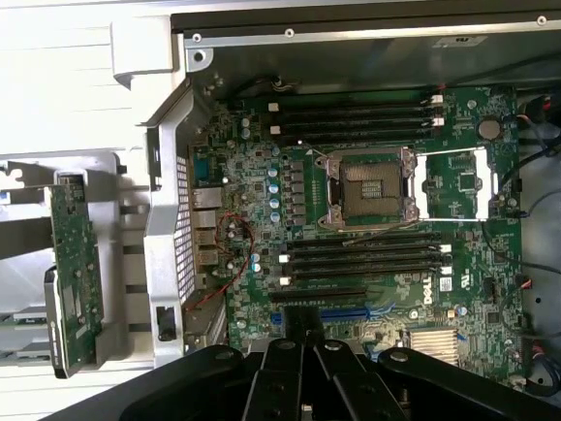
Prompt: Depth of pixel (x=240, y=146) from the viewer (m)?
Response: 0.358 meters.

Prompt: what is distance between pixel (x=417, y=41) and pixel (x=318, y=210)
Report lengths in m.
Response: 0.175 meters.

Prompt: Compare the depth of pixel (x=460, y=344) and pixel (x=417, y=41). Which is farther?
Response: Pixel (x=460, y=344).

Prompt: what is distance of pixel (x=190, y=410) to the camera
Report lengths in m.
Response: 0.090 meters.

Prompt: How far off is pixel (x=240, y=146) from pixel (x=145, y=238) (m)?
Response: 0.172 meters.

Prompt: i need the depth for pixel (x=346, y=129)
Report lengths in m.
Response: 0.358 meters.

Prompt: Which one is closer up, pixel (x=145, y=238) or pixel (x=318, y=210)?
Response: Pixel (x=145, y=238).

